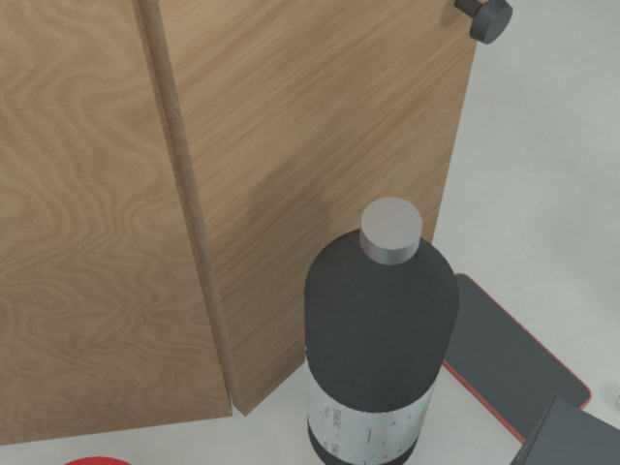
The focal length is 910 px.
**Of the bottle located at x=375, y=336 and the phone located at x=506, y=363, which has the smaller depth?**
The bottle.

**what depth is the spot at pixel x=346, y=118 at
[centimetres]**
50 centimetres.

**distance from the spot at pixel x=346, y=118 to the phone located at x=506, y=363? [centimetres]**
32 centimetres.

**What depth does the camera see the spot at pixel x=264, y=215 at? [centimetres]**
50 centimetres.

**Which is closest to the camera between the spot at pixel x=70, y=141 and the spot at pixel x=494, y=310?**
The spot at pixel x=70, y=141.

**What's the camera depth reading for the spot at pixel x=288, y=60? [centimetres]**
41 centimetres.

